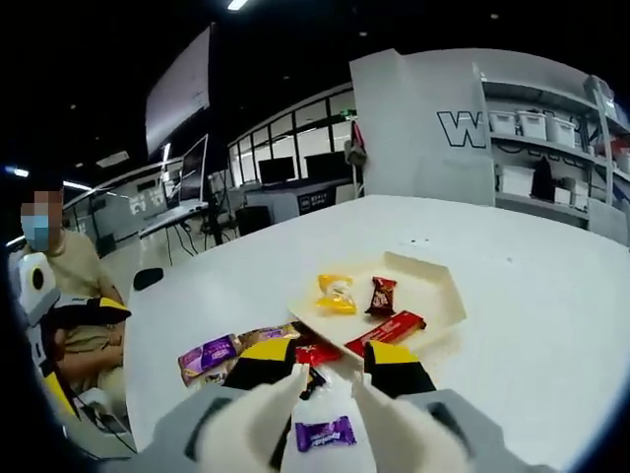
I need the depth offset of the spot at pixel (424, 238) relative to the yellow sweet at pixel (337, 294), please. Give it in feet. -> About 0.7 ft
Between the shallow cream tray at pixel (438, 291) and the spot at pixel (300, 113), which is further from where the shot was taken? -> The spot at pixel (300, 113)
Please report the distance between the lens and the spot at pixel (285, 187). Give it in feet. -> About 8.0 ft
What is the direct line distance between the yellow sweet at pixel (337, 294) and the shallow cream tray at pixel (438, 291), in feet? -> About 0.5 ft
Let me know the depth of the spot at pixel (300, 340). Give it in feet. -> About 0.7 ft
What is the distance between the camera and the spot at pixel (470, 98), in feet? -> About 4.9 ft
